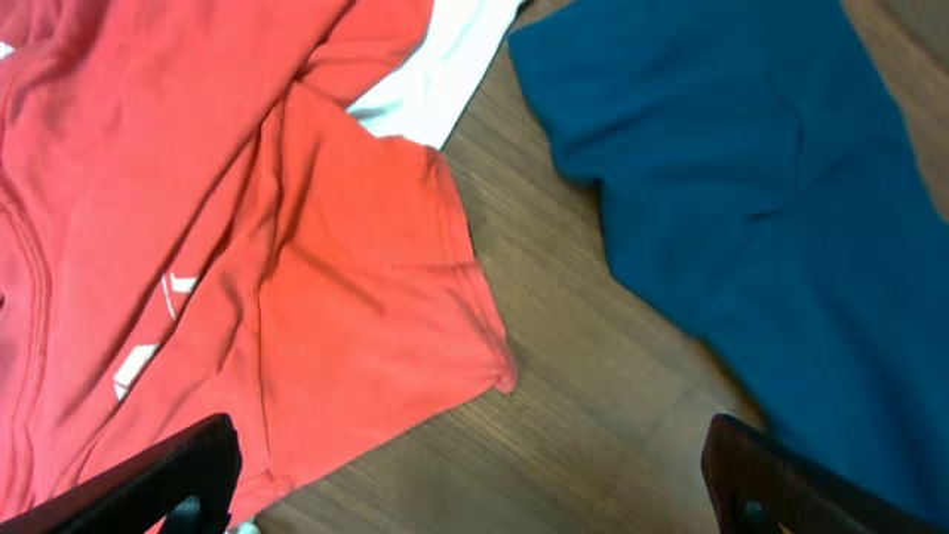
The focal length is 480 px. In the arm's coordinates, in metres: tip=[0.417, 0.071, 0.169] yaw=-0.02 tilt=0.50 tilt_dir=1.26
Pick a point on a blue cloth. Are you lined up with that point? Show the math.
Blue cloth: pixel (716, 110)
Spot straight below the gripper: (424, 335)
Gap right in the image ≈ 0.163 m
Gap up in the image ≈ 0.128 m
Image right, in the arm's axes = (cos(yaw), sin(yaw)) = (cos(-0.02), sin(-0.02)) = (1.000, -0.020)
Image up, in the arm's axes = (-sin(yaw), cos(yaw)) = (0.020, 1.000)
Move = gap right × image right + gap up × image up = 0.163 × (1.000, -0.020) + 0.128 × (0.020, 1.000) = (0.166, 0.125) m
Goal = tip + move = (0.417, 0.071) + (0.166, 0.125) = (0.583, 0.196) m
Length of the move = √(0.166² + 0.125²) = 0.208 m
Lined up (within 0.02 m)? 0.208 ≥ 0.02, so no
